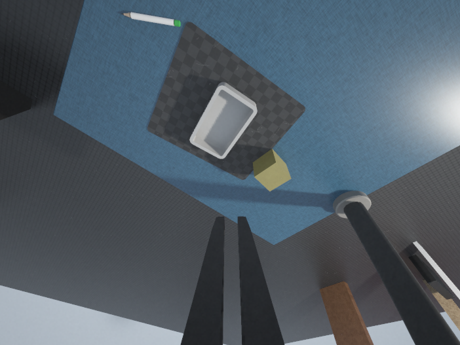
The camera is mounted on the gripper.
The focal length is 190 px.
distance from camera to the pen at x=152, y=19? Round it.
approximately 30 centimeters
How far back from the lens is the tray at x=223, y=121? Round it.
approximately 40 centimeters
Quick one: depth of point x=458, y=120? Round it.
approximately 38 centimeters
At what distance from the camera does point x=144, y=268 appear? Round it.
approximately 234 centimeters
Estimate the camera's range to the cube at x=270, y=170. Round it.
approximately 40 centimeters
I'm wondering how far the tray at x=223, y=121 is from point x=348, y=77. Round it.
approximately 24 centimeters
